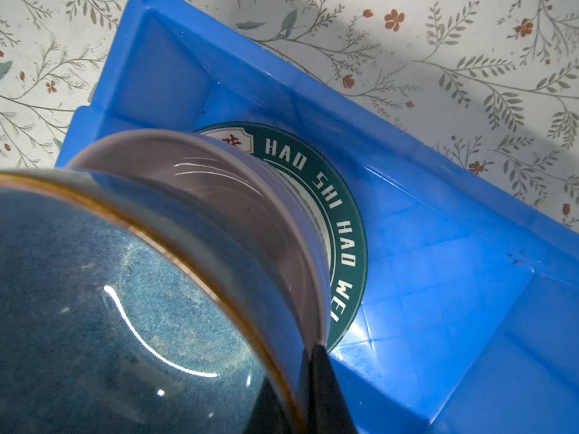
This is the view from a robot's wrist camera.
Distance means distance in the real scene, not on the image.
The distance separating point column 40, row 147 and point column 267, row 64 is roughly 283mm.
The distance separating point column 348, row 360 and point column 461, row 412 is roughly 105mm.
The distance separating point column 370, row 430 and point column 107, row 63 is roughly 360mm.
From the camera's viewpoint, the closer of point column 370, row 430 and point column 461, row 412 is point column 461, row 412.
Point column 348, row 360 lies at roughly 252mm from the camera.
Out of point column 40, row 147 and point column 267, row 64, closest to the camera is point column 267, row 64.
